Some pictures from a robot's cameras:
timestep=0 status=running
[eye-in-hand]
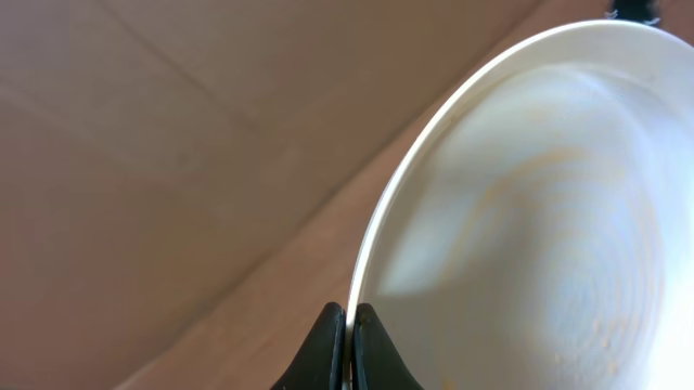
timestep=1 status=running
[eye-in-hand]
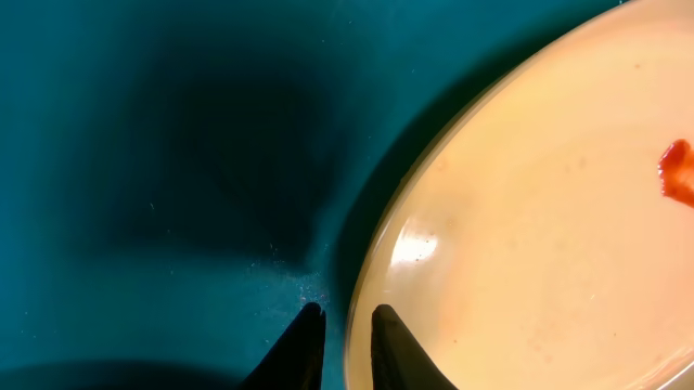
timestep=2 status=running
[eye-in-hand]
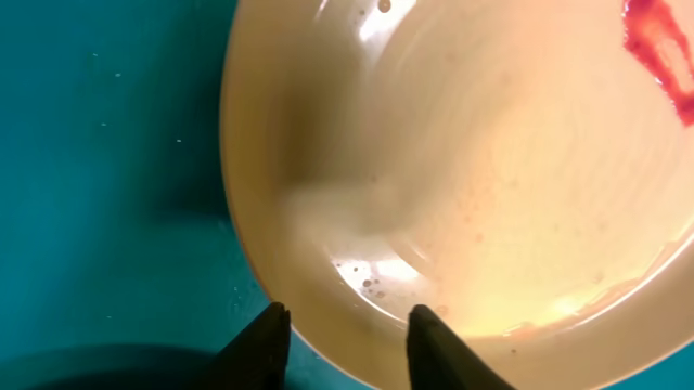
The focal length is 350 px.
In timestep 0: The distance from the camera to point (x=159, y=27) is 39.6 cm.
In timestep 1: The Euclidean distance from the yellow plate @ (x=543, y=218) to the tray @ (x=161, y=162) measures 10.5 cm.
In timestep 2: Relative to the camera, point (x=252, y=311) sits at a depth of 12.6 cm.
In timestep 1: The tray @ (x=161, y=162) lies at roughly 8.9 cm from the camera.
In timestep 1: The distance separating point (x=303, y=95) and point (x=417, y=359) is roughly 6.5 cm.
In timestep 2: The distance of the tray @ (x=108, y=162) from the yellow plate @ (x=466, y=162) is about 10.4 cm.
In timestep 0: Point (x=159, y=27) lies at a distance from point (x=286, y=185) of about 27.2 cm.
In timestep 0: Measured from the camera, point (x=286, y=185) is 57.3 cm away.
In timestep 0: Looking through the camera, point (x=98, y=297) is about 58.6 cm away.
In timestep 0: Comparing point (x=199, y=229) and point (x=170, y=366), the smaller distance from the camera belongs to point (x=199, y=229).
